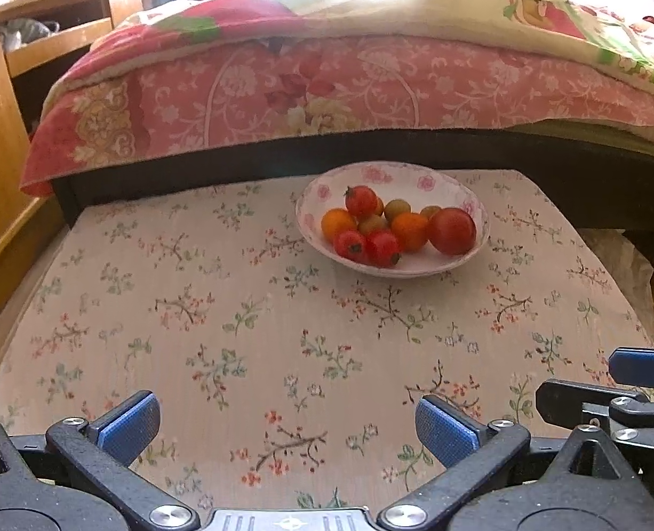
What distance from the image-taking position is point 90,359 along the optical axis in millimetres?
270

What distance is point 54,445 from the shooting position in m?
0.070

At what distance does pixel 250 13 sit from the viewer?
0.377 metres

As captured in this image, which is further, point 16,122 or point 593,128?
point 16,122

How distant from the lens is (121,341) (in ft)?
0.938

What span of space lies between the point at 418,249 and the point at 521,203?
0.578 ft

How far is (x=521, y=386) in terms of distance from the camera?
0.834 feet

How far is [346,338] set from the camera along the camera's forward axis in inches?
11.54

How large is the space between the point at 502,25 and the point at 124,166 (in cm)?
50.5

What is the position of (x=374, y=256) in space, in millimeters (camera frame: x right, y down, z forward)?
(39, -8, 329)

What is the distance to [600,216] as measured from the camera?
1.811ft

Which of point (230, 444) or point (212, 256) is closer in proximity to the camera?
point (230, 444)

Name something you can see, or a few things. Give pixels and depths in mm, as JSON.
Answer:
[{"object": "beige floral-print tablecloth", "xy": [238, 320], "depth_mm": 306}]

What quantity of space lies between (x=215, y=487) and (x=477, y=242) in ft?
0.906

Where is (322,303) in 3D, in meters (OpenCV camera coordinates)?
(-0.003, 0.031, 0.321)

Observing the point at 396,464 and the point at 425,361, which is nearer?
the point at 396,464

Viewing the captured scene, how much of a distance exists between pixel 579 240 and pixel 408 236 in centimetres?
21.0

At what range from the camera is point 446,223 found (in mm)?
320
